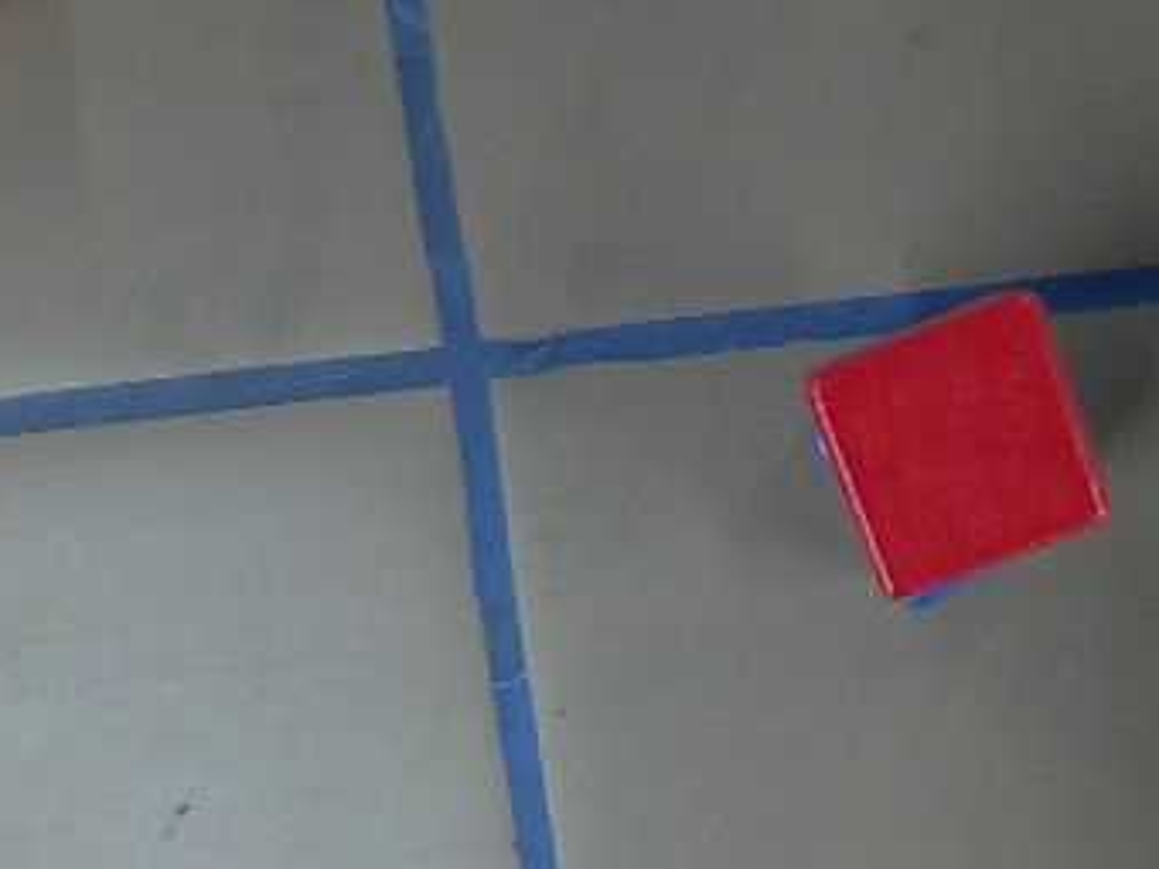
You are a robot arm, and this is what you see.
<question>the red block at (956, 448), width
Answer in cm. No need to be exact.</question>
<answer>Roughly 5 centimetres.</answer>
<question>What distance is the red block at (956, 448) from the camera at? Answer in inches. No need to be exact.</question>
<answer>Roughly 13 inches.</answer>
